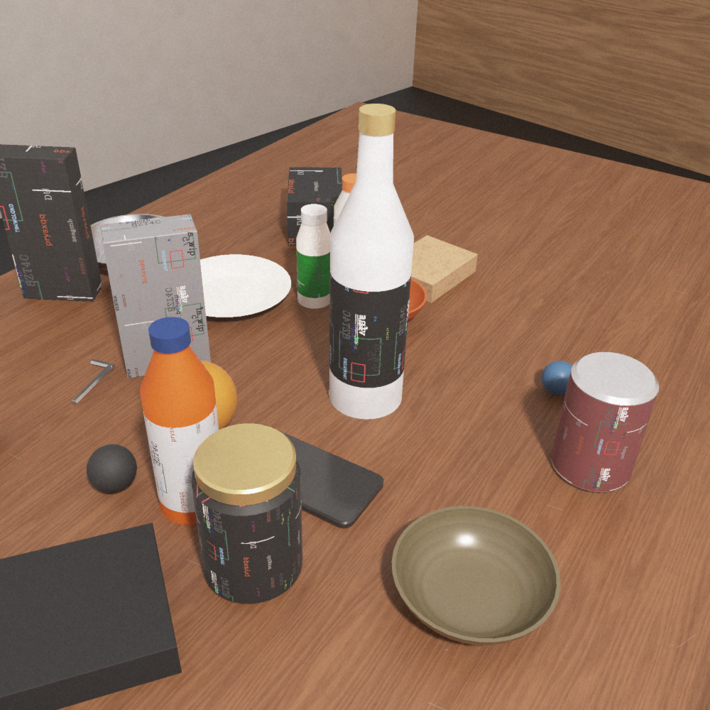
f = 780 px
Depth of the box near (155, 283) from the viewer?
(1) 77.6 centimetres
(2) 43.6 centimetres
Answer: (1) 77.6 centimetres
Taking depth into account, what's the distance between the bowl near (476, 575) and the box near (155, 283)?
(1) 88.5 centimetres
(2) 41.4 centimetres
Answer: (2) 41.4 centimetres
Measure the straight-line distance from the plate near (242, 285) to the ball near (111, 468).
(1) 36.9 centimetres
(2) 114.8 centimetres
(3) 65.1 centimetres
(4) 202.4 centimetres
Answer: (1) 36.9 centimetres
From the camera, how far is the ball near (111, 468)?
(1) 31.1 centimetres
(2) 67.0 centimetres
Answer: (2) 67.0 centimetres
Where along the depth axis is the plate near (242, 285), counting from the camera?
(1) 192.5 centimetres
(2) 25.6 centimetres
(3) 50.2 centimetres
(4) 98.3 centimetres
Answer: (4) 98.3 centimetres
